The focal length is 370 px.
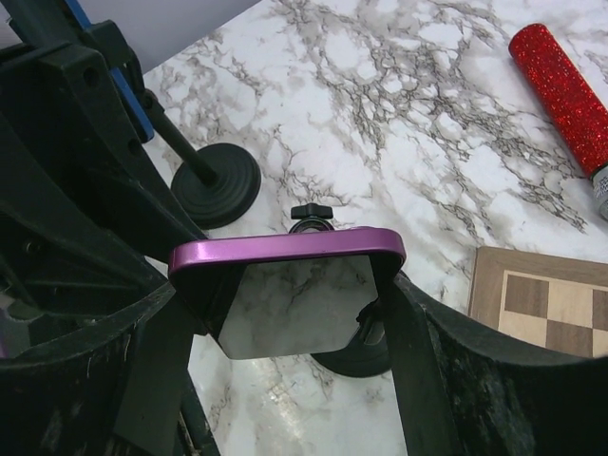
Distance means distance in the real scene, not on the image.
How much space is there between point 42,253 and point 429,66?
1.449 ft

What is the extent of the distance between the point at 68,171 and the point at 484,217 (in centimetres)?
33.5

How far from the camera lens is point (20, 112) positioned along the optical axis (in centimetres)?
13.9

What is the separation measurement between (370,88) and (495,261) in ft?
0.847

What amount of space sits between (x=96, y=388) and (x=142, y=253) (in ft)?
0.431

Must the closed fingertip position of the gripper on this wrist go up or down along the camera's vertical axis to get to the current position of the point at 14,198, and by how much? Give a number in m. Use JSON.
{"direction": "up", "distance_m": 0.030}

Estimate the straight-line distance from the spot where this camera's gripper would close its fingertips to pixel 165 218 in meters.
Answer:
0.068

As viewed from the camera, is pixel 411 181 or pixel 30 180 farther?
pixel 411 181

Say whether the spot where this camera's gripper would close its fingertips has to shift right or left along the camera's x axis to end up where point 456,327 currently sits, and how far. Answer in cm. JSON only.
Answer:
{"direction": "right", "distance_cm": 4.1}

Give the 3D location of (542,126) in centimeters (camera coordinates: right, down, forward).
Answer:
(24.3, -10.6, 37.9)

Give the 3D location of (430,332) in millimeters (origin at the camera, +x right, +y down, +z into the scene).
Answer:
(29, 24, 86)

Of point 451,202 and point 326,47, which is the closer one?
point 451,202

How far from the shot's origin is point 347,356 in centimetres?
31.7

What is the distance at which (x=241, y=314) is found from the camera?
14.1 centimetres

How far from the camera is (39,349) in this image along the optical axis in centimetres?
8.0

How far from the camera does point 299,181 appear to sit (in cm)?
42.4

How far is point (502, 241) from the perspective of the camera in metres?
0.341

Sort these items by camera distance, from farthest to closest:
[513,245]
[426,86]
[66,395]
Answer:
[426,86] → [513,245] → [66,395]

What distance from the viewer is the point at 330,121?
17.70 inches

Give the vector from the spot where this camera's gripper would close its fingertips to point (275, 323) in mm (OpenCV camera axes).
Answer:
(-6, 18, 3)

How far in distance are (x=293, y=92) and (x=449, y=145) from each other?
0.212m

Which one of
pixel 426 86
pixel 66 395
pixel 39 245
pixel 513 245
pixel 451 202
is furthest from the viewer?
pixel 426 86

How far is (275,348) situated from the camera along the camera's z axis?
0.177 meters

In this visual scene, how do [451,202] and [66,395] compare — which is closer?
[66,395]

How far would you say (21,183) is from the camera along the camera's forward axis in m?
0.127

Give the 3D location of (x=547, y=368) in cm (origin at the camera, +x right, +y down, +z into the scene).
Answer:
(2.7, 1.6, 4.2)

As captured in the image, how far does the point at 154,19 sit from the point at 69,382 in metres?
0.644
